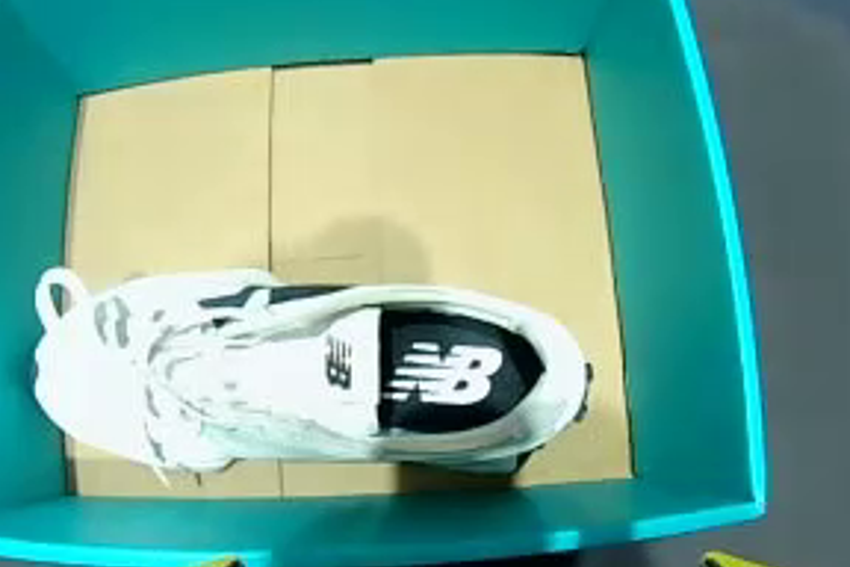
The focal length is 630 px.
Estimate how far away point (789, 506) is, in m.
0.385
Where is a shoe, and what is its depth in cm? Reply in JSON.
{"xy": [234, 364], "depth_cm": 25.8}
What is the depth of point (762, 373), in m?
0.395
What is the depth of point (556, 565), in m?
0.362
